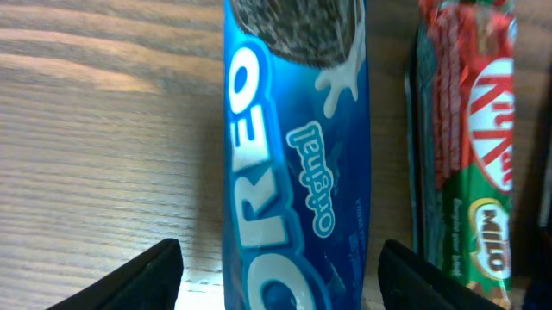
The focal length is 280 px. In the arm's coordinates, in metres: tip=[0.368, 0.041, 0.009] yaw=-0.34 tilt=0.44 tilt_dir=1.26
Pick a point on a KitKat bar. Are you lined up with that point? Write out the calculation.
KitKat bar: pixel (467, 35)
Going straight down, the gripper lands at: (274, 254)
Gap right in the image ≈ 0.058 m
Gap up in the image ≈ 0.070 m
Image right, in the arm's axes = (cos(yaw), sin(yaw)) = (cos(-0.34), sin(-0.34)) = (0.943, -0.333)
Image up, in the arm's axes = (-sin(yaw), cos(yaw)) = (0.333, 0.943)
Move = gap right * image right + gap up * image up = 0.058 * (0.943, -0.333) + 0.070 * (0.333, 0.943) = (0.078, 0.047) m
Target = tip + move = (0.368, 0.041) + (0.078, 0.047) = (0.446, 0.088) m
Distance to move = sqrt(0.078^2 + 0.047^2) = 0.091 m
Lined up (within 0.02 m)? 0.091 >= 0.02, so no
